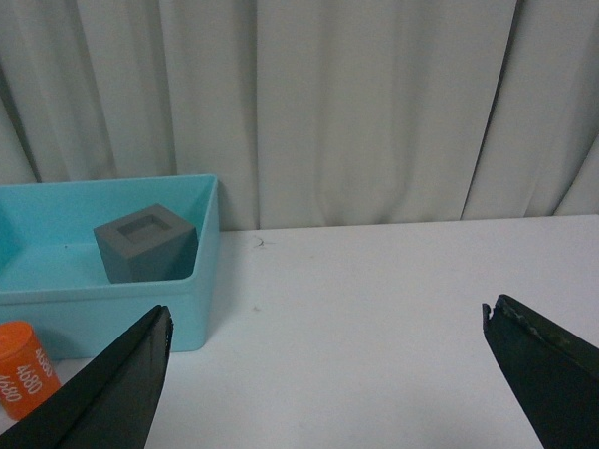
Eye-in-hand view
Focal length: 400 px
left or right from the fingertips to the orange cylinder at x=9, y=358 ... left
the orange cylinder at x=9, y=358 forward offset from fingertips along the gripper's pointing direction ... 144 mm
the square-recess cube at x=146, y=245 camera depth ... 445 mm
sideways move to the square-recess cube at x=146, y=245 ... left by 161 mm
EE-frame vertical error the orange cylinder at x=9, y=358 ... down by 190 mm
